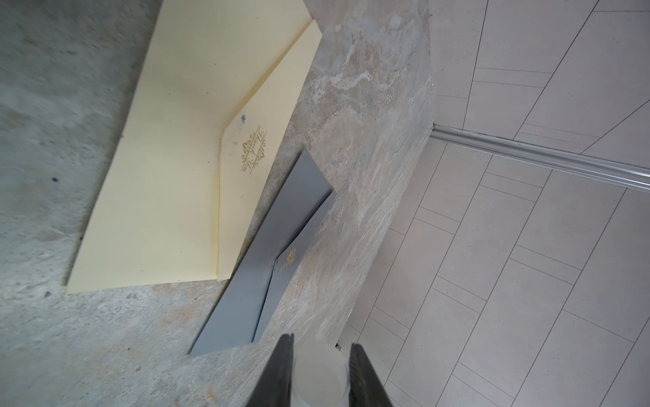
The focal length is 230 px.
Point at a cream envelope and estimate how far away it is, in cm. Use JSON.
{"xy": [229, 58], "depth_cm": 14.4}
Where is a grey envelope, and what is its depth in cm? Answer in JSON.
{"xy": [231, 325], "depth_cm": 24.7}
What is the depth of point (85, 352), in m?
0.142
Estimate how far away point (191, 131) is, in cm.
14.1
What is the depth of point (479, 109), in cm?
55.8
